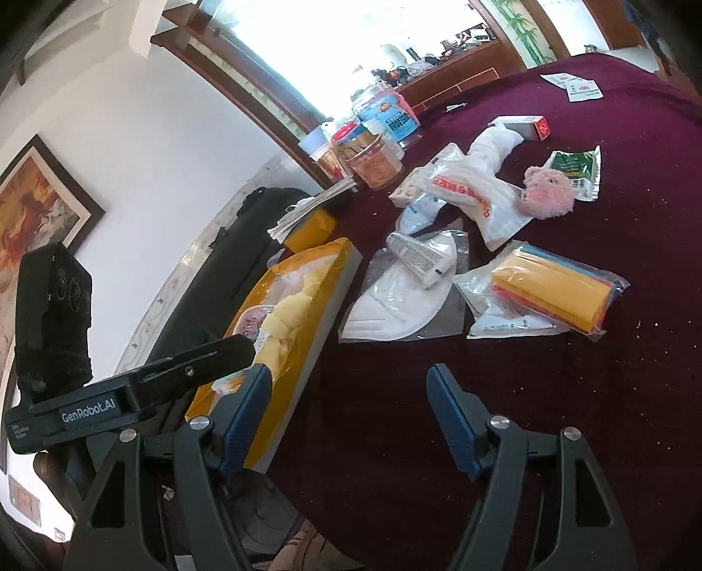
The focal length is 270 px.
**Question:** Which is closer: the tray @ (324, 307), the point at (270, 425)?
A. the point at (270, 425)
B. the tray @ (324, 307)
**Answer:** A

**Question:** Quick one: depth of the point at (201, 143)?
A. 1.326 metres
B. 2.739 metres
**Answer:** A

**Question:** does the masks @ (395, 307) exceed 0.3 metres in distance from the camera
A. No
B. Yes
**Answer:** A

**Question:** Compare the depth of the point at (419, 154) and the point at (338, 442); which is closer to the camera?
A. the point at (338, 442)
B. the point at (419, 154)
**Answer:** A

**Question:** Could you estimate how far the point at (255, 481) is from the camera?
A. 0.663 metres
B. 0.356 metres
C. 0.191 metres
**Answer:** A

